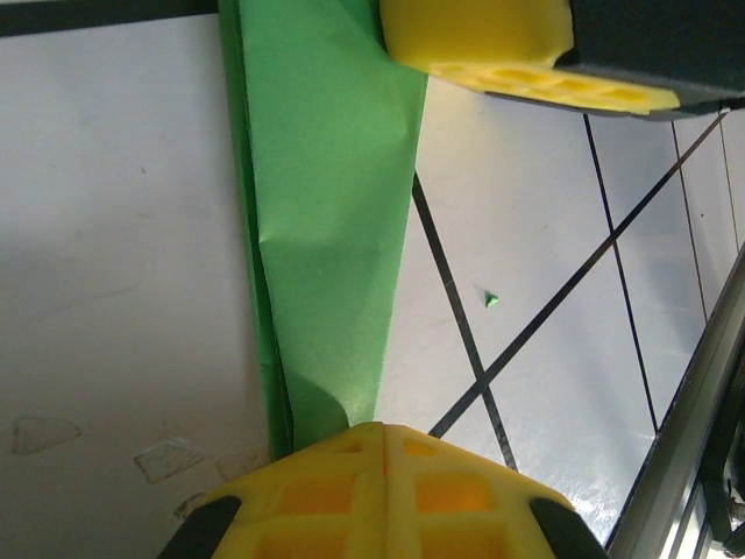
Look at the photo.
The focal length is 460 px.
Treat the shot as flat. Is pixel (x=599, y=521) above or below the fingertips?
Below.

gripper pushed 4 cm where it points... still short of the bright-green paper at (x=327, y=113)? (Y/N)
N.

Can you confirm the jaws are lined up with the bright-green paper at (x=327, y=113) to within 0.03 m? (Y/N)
N.

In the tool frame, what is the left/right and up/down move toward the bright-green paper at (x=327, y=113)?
1.0 cm left; 6.2 cm up.

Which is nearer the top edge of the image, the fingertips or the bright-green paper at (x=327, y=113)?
The bright-green paper at (x=327, y=113).

